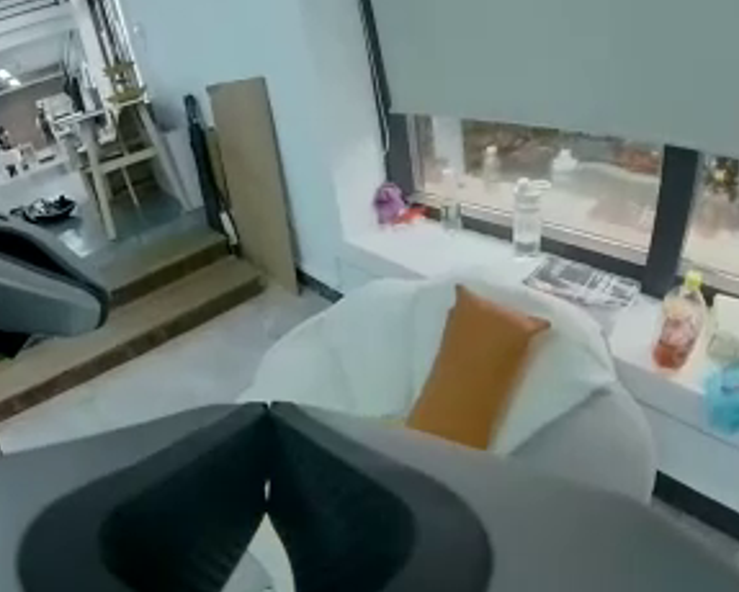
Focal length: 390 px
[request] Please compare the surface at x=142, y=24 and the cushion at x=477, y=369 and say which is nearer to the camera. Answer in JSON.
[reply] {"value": "cushion at x=477, y=369"}
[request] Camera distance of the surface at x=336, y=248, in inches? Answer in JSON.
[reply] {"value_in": 58.9}
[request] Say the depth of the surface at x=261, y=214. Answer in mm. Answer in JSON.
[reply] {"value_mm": 1803}
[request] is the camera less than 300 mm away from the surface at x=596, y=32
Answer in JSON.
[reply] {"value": false}
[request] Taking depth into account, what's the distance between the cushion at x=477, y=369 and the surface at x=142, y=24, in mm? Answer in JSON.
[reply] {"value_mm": 2785}
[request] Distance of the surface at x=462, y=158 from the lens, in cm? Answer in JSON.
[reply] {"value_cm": 145.4}
